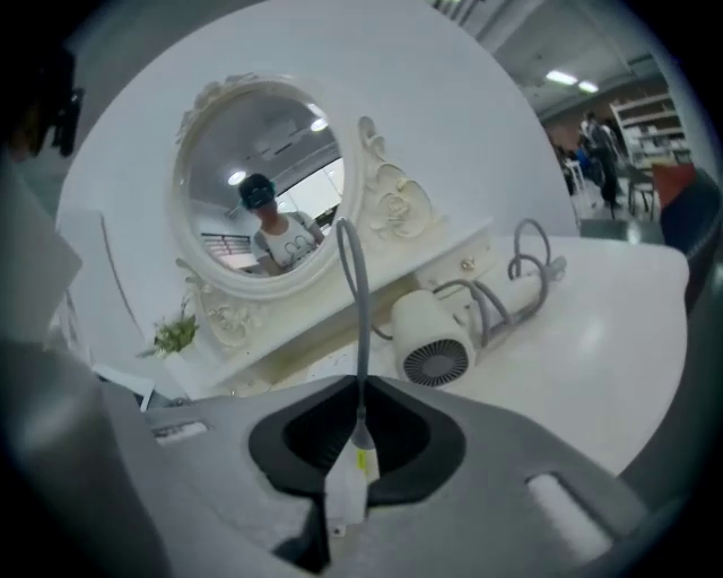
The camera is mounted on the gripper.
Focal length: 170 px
> The spot at pixel 423,333 or the spot at pixel 471,206, farther from camera?
The spot at pixel 471,206.
> Distance of the spot at pixel 364,189 relative to the spot at pixel 324,352 in inches?
About 14.5 inches.
> closest to cam between the spot at pixel 494,264 and the cream hair dryer?
The cream hair dryer.
